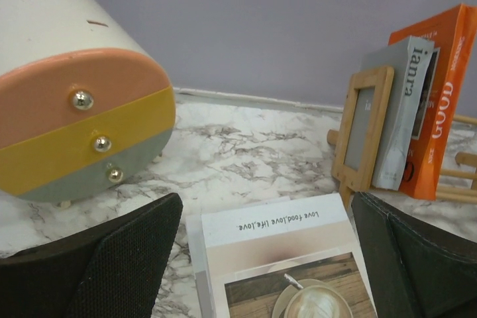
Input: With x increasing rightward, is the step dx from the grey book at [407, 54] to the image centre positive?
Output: No.
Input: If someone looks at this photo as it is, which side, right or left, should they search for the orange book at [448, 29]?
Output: Right.
